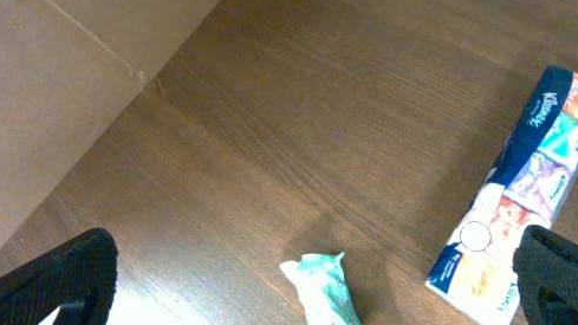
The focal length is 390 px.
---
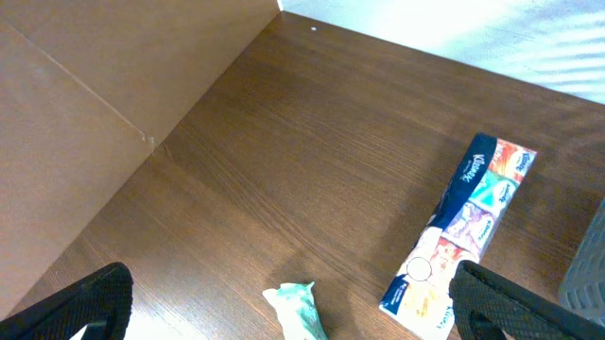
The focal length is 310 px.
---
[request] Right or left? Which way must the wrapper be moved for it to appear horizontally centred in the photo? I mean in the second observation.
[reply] left
